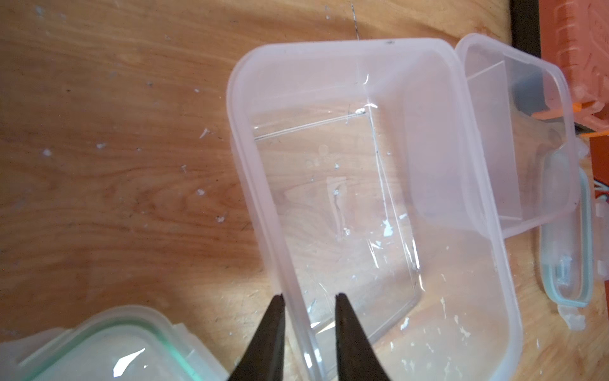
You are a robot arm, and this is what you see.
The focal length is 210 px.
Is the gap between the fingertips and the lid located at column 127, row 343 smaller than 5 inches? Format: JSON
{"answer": true}
